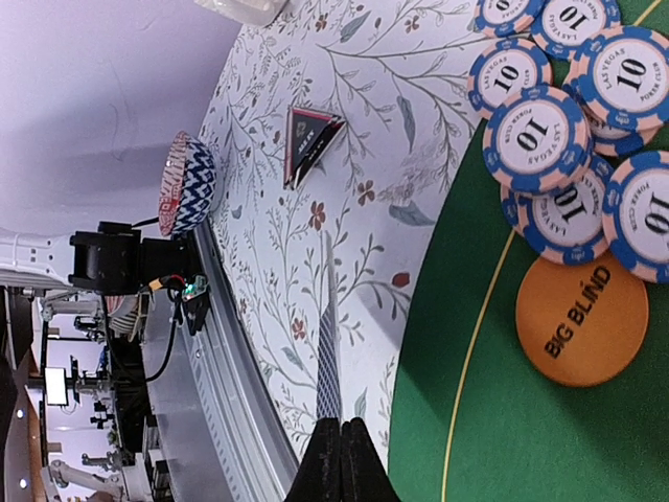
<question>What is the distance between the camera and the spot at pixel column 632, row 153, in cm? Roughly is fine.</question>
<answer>9</answer>
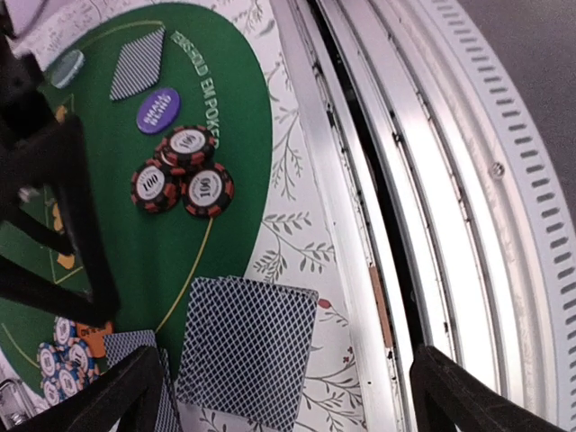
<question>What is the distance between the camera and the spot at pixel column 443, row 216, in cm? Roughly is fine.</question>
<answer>18</answer>
